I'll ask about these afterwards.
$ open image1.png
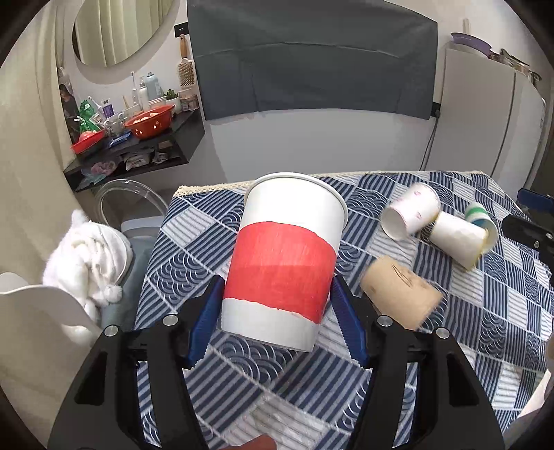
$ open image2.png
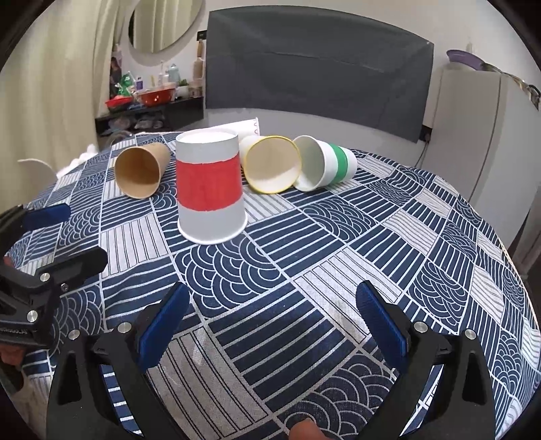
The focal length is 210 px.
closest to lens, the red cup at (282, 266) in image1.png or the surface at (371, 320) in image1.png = the surface at (371, 320) in image1.png
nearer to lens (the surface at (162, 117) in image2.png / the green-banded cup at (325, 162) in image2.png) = the green-banded cup at (325, 162) in image2.png
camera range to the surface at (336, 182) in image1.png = 41 cm
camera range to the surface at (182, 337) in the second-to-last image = 7 cm
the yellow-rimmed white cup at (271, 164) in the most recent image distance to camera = 26 cm
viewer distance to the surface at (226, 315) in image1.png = 10 cm
